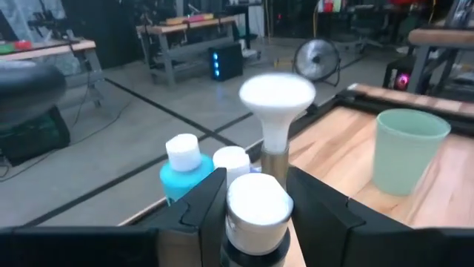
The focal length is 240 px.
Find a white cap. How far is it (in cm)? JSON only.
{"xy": [183, 152], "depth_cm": 19.8}
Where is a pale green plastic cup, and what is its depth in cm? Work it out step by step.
Position in the image: (410, 126)
Edges: (375, 185), (421, 111)
Span in the image = √((421 − 375)² + (185 − 111)²) = 87 px
Physical span ≈ 12.4 cm
Distance = focal length × physical span / span in the image = 240 × 12.4 / 87 = 34.2 cm
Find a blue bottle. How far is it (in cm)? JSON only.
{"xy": [188, 167], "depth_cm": 20.4}
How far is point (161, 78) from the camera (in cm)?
400.2
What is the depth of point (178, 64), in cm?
368.5
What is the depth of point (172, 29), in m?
2.980
